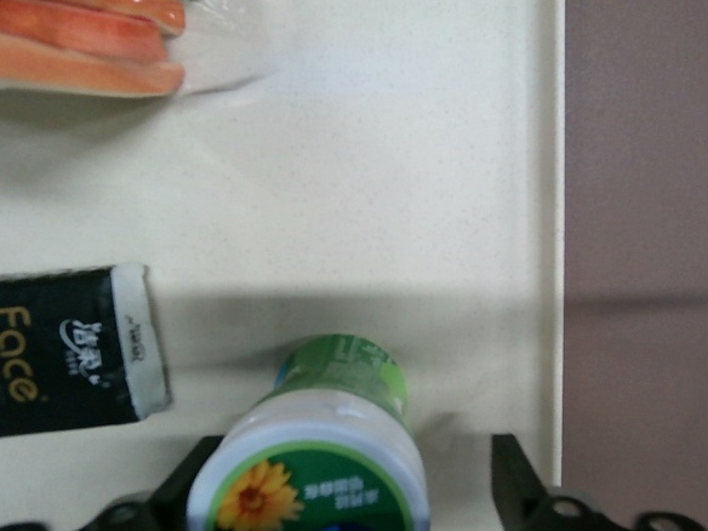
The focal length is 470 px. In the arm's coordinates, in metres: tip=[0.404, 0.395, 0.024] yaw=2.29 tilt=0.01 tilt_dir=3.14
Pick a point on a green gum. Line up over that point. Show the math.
Green gum: at (319, 473)
Where the gripper would land: (364, 441)
Gap right in the picture: about -0.006 m
Gap up in the picture: about 0.017 m, after correcting for the viewing angle (in raw pixels, the point is below the landing spot)
Picture right, in the arm's axes = (cos(yaw), sin(yaw)) = (cos(2.29), sin(2.29)) = (-0.659, 0.752)
Picture up, in the arm's axes = (-sin(yaw), cos(yaw)) = (-0.752, -0.659)
Move = gap right * picture right + gap up * picture up = -0.006 * (-0.659, 0.752) + 0.017 * (-0.752, -0.659) = (-0.009, -0.016) m
Target = tip + move = (0.404, 0.395) + (-0.009, -0.016) = (0.395, 0.379) m
Distance to move = sqrt((-0.009)^2 + (-0.016)^2) = 0.018 m
Lined up before moving (within 0.02 m)? 0.018 < 0.02, so yes
